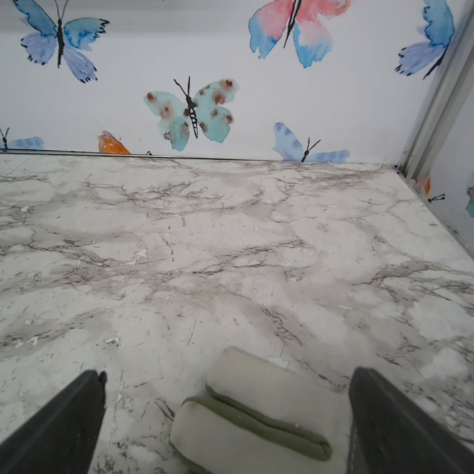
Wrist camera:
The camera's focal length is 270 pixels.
gripper aim correction toward the grey-and-cream glove @ (267,414) (cm; positive means right and up):
+2.6, -7.1
the grey-and-cream glove @ (267,414) forward offset from the fingertips along the tool axis (cm):
3.5
